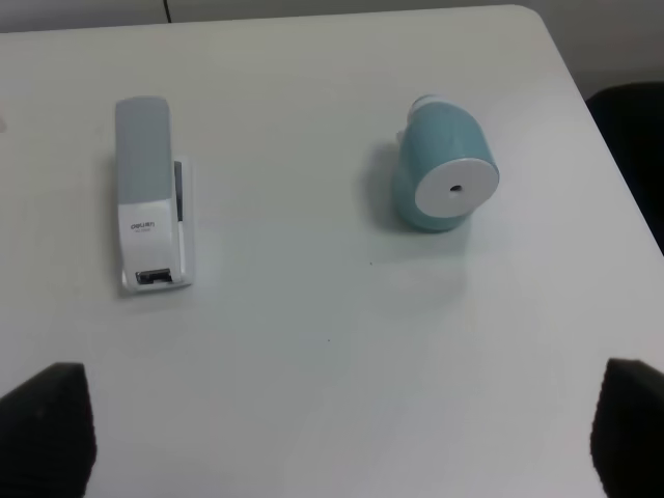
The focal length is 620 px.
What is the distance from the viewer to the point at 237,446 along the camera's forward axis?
15.12 inches

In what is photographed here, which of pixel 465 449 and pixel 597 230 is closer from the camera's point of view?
pixel 465 449

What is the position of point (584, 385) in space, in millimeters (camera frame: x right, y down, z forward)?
(166, 86, 410)

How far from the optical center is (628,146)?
794 millimetres

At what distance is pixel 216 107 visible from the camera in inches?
22.70

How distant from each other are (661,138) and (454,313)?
1.645 feet

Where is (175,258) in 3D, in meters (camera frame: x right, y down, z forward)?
(-0.104, 0.004, 0.423)

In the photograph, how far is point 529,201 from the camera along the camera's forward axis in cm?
50.8

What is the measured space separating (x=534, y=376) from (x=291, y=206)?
8.76 inches

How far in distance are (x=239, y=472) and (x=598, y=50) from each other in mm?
772

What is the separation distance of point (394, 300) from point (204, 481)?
0.175 metres

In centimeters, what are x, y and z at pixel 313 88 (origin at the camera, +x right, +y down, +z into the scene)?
(-1.5, -15.6, 59.3)

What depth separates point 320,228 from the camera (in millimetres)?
489

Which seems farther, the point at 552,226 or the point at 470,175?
the point at 552,226

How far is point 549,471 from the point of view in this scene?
0.376 m

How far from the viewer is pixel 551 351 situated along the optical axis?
425 millimetres

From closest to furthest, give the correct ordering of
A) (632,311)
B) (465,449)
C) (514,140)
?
(465,449)
(632,311)
(514,140)

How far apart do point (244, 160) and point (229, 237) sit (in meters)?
0.084

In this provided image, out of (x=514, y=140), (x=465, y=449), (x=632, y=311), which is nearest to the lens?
(x=465, y=449)

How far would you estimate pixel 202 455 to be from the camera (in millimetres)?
381

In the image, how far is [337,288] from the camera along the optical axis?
45.5 centimetres

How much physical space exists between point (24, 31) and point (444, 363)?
1.845ft

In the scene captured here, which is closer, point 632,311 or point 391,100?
point 632,311
